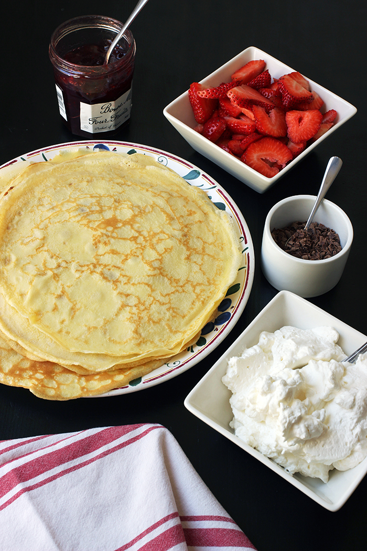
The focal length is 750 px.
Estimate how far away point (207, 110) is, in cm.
64.6
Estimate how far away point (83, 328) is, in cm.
53.8
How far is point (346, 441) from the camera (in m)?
0.48
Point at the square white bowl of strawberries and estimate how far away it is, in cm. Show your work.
Position in the image: (256, 117)
Endpoints: (166, 117), (355, 112)
Size in the image = √((355 - 166)² + (117 - 112)²) = 189 px
True size ≈ 16.0 cm
Depth = focal length · true size / size in the image = 750 · 16.0 / 189 = 63.5 cm
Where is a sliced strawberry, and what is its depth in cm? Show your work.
Position in the image: (267, 156)
Endpoints: (241, 157), (291, 154)
Size in the image = √((291 - 241)² + (157 - 154)²) = 50 px
True size ≈ 4.1 cm
Depth = focal length · true size / size in the image = 750 · 4.1 / 50 = 61.5 cm
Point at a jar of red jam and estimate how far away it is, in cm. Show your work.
Position in the image: (92, 76)
Endpoints: (87, 15), (99, 134)
Size in the image = √((99 - 87)² + (134 - 15)²) = 120 px
True size ≈ 10.0 cm
Depth = focal length · true size / size in the image = 750 · 10.0 / 120 = 62.5 cm
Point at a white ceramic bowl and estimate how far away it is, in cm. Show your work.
Position in the image: (218, 154)
Endpoints: (176, 129), (355, 107)
Size in the image = √((355 - 176)² + (129 - 107)²) = 180 px
True size ≈ 15.4 cm
Depth = focal length · true size / size in the image = 750 · 15.4 / 180 = 64.2 cm
